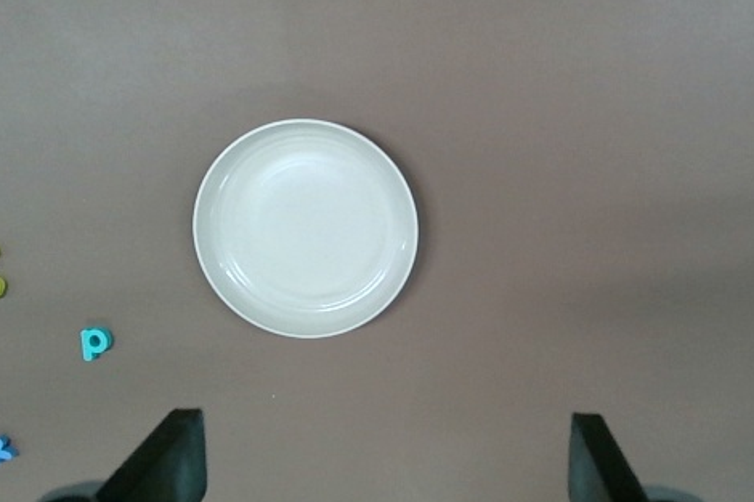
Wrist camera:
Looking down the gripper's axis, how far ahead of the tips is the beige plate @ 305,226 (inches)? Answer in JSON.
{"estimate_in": 16.0}

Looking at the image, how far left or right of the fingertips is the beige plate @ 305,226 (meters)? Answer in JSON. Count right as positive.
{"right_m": -0.103}

